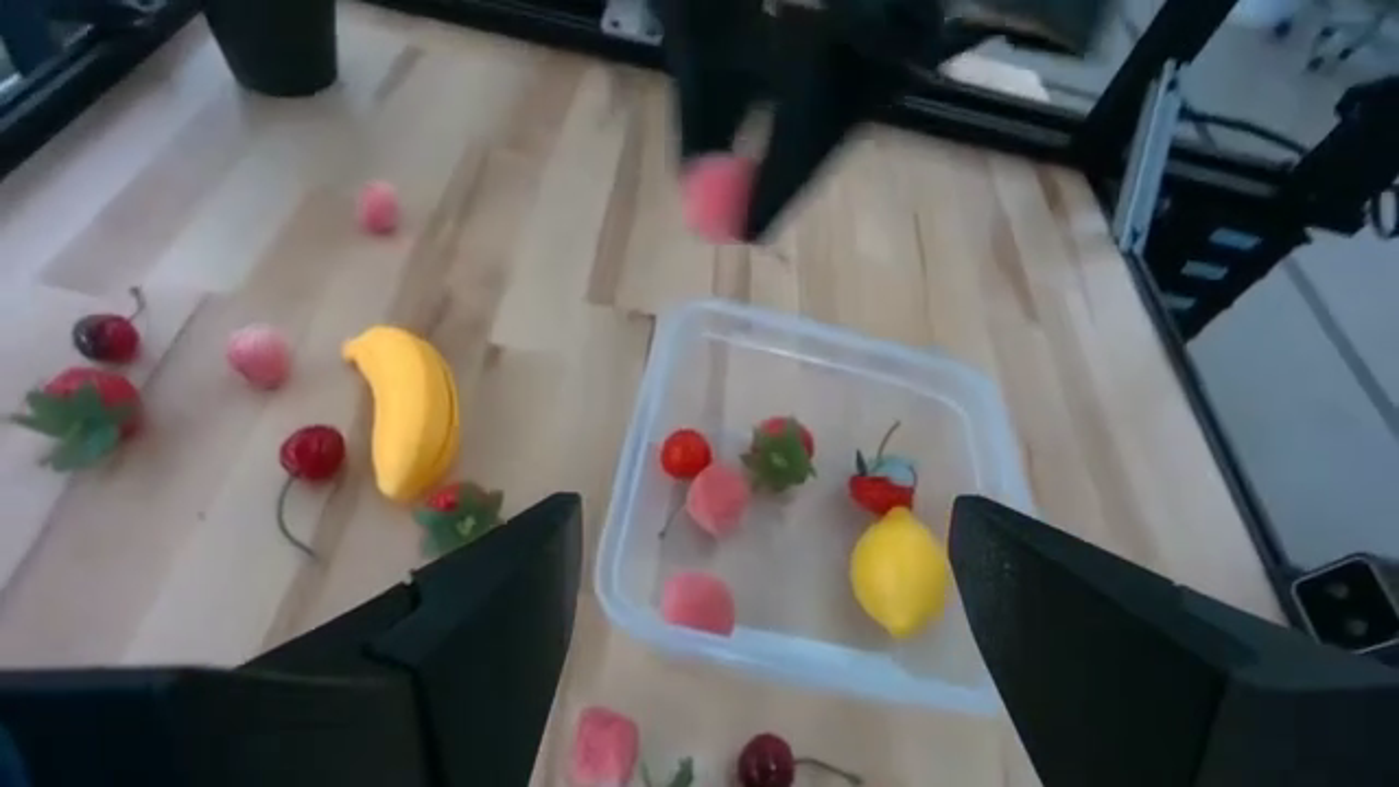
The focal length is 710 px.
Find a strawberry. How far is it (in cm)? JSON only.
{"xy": [777, 457], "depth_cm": 33.7}
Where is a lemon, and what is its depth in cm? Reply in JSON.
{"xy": [897, 571], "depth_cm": 30.5}
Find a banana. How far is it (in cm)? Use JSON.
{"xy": [409, 409], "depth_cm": 31.4}
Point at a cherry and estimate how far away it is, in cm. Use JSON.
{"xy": [313, 451], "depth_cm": 30.2}
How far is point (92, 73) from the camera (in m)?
0.429
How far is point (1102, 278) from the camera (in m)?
0.541
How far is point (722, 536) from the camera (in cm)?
34.0
